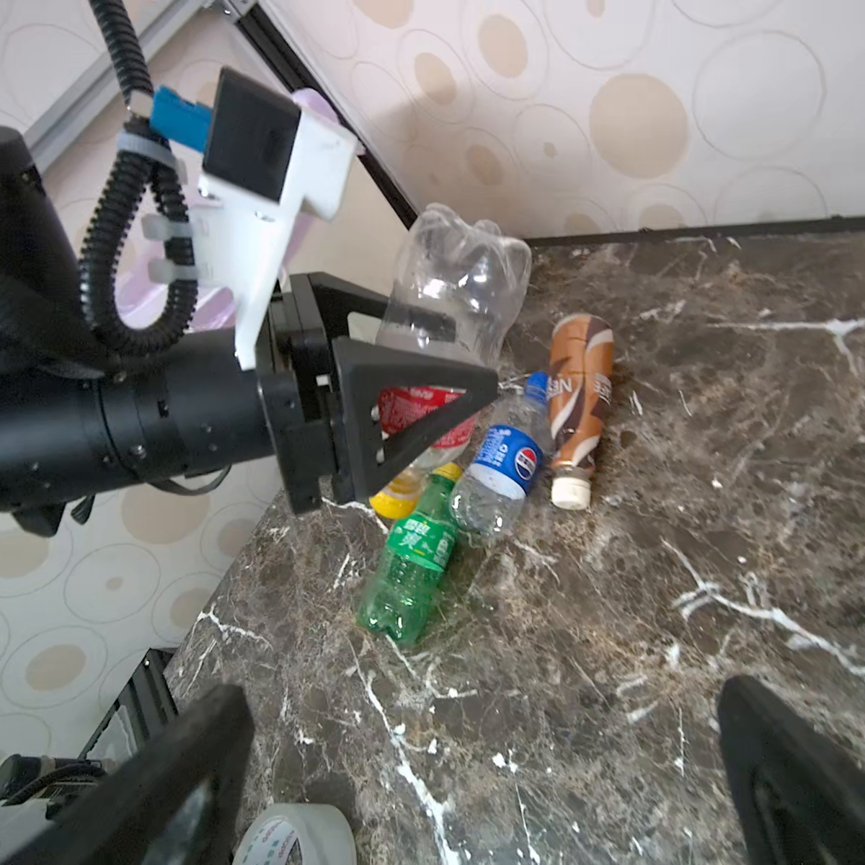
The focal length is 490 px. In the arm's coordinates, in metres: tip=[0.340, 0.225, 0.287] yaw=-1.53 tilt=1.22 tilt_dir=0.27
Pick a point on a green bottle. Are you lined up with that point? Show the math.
Green bottle: at (396, 605)
Where the gripper would land if lowered vertically: (735, 799)
Offset right in the picture: about -0.226 m
Offset up in the picture: about 0.137 m
Picture right, in the arm's axes = (cos(yaw), sin(yaw)) = (cos(-1.53), sin(-1.53)) = (0.041, -0.999)
Picture up, in the arm's axes = (-sin(yaw), cos(yaw)) = (0.999, 0.041)
Move = offset right * picture right + offset up * picture up = -0.226 * (0.041, -0.999) + 0.137 * (0.999, 0.041) = (0.128, 0.231) m
Goal = tip + move = (0.340, 0.225) + (0.128, 0.231) = (0.468, 0.456) m
Length of the move = sqrt(0.128^2 + 0.231^2) = 0.264 m
Lined up (within 0.02 m)? 0.264 >= 0.02, so no
